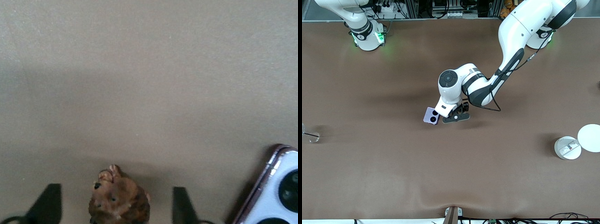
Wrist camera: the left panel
- In your own frame, how far and which ways do you need to move to touch the lion statue at (119, 209)? [centimeters] Count right and up and forward as positive.
= 0.3, 1.1, -2.3
